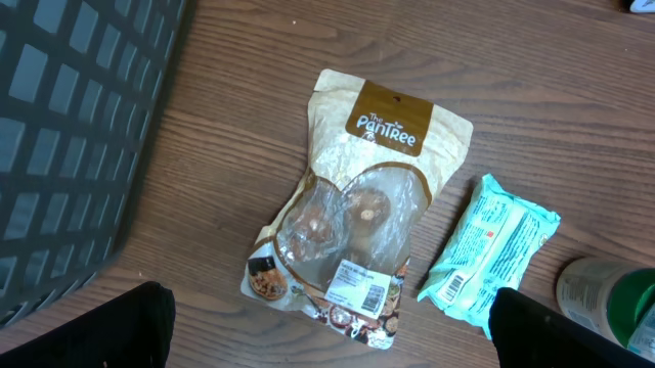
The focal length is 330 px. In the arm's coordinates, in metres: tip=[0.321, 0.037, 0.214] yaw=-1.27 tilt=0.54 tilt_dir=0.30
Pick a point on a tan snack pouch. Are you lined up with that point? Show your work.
Tan snack pouch: pixel (325, 266)
Going straight down, the gripper lands at: (327, 242)
Gap right in the picture ≈ -0.002 m
Gap up in the picture ≈ -0.019 m
Picture right, in the arm's axes = (cos(yaw), sin(yaw)) = (cos(-1.27), sin(-1.27)) = (0.296, -0.955)
Picture up, in the arm's axes = (-sin(yaw), cos(yaw)) = (0.955, 0.296)
Move = gap right × picture right + gap up × picture up = -0.002 × (0.296, -0.955) + (-0.019) × (0.955, 0.296) = (-0.019, -0.004) m
New position = tip + move = (0.321, 0.037) + (-0.019, -0.004) = (0.302, 0.033) m
Distance to move = √((-0.019)² + (-0.004)²) = 0.019 m
Lined up (within 0.02 m)? 0.019 < 0.02, so yes
